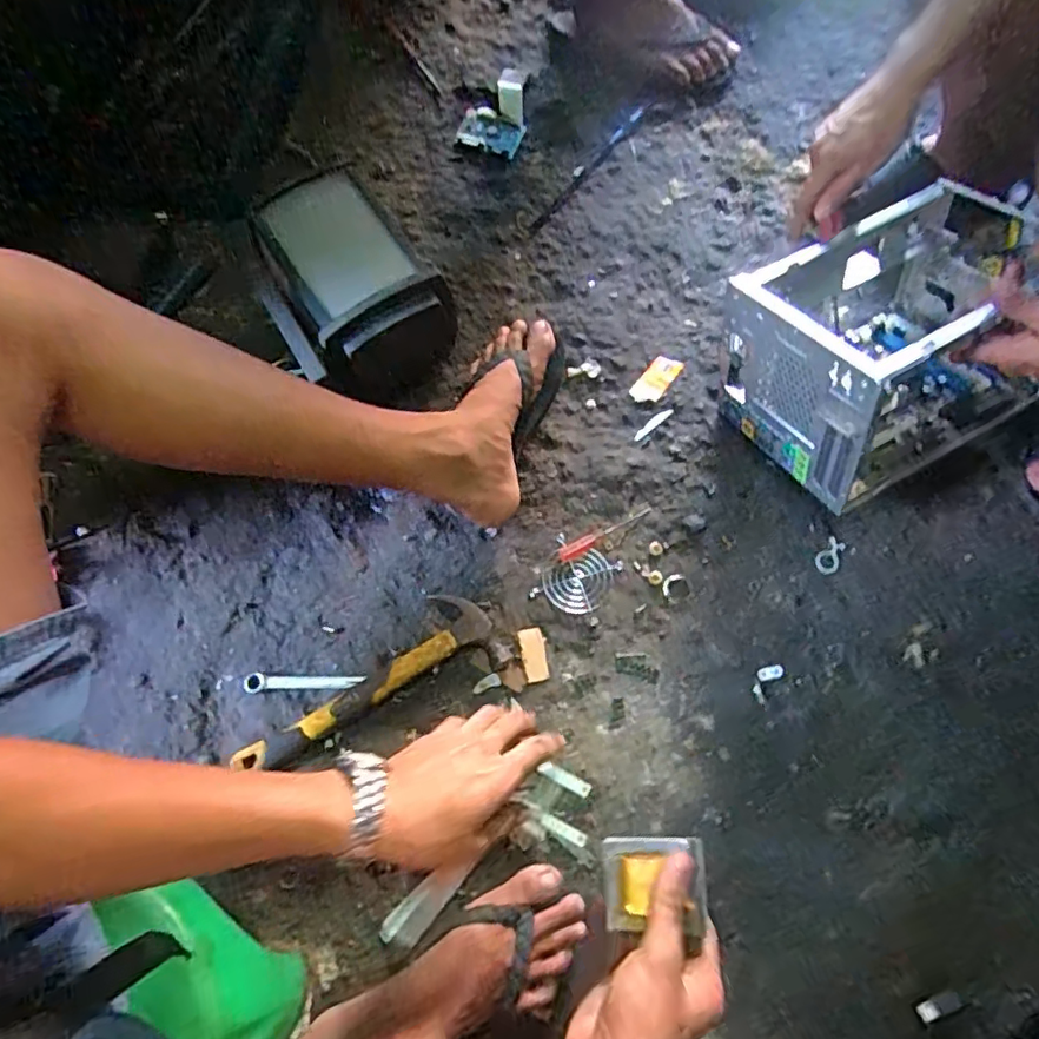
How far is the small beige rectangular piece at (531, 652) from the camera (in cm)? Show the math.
Opposite edges: (529, 628), (539, 683)
Actual size parallel to the image plane: about 5.7 cm
Size in the image = sqrt((539 - 529)^2 + (683 - 628)^2) = 56 px
Focal length: about 670 px
Depth = focal length * actual size / size in the image = 670 * 5.7 / 56 = 68.2 cm
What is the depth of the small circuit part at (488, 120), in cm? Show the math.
Opposite edges: (507, 68), (508, 161)
Actual size parallel to the image plane: about 12.2 cm
Size in the image = sqrt((508 - 507)^2 + (161 - 68)^2) = 93 px
Depth = focal length * actual size / size in the image = 670 * 12.2 / 93 = 87.9 cm
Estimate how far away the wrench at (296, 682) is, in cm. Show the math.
Opposite edges: (241, 682), (363, 682)
Actual size parallel to the image plane: about 12.2 cm
Size in the image = 363 - 241 = 122 px
Depth = focal length * actual size / size in the image = 670 * 12.2 / 122 = 67.0 cm
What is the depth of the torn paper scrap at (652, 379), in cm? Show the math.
Opposite edges: (673, 359), (638, 403)
Actual size parallel to the image plane: about 6.6 cm
Size in the image = sqrt((673 - 638)^2 + (403 - 359)^2) = 56 px
Depth = focal length * actual size / size in the image = 670 * 6.6 / 56 = 79.0 cm
